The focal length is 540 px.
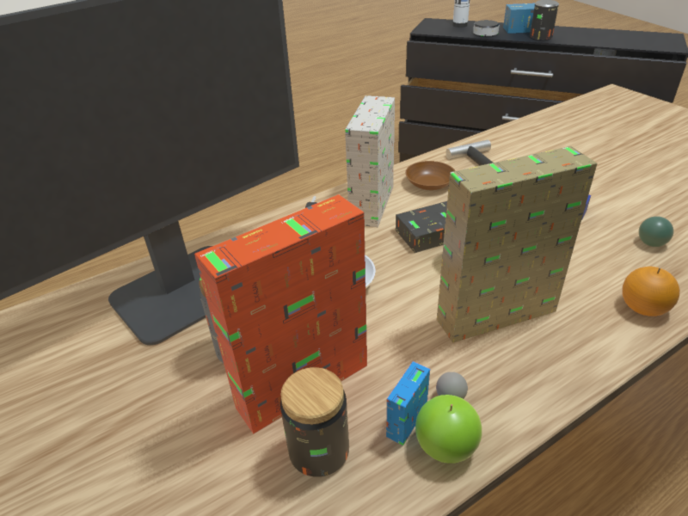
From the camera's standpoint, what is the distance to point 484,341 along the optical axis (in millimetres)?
842

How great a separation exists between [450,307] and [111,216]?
52.2 cm

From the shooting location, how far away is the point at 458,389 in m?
0.728

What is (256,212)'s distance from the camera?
226.6 cm

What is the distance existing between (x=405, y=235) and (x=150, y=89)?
51.9cm

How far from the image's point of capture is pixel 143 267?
1.022 metres

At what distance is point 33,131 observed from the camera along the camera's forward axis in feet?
2.220

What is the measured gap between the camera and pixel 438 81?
2056mm

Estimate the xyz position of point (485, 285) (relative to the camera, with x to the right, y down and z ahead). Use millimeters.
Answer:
(206, 39, 787)

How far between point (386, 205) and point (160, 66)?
0.557 metres

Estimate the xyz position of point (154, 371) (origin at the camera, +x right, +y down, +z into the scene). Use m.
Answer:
(-0.288, 0.172, 0.822)

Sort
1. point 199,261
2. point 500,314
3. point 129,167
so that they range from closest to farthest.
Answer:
point 199,261 → point 129,167 → point 500,314

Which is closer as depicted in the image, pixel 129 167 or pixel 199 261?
pixel 199 261

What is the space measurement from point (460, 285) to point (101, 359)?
0.563m

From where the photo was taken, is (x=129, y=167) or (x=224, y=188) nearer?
(x=129, y=167)

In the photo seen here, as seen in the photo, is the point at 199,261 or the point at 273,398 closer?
the point at 199,261

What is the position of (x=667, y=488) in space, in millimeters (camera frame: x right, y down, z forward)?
(759, 539, 1269)

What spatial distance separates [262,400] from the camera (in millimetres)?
703

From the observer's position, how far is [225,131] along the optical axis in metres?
0.866

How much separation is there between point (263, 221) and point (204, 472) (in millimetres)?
563

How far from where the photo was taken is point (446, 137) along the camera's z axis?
1945 millimetres

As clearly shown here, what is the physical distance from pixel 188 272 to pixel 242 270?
416 millimetres

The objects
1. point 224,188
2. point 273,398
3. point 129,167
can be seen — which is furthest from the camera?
point 224,188
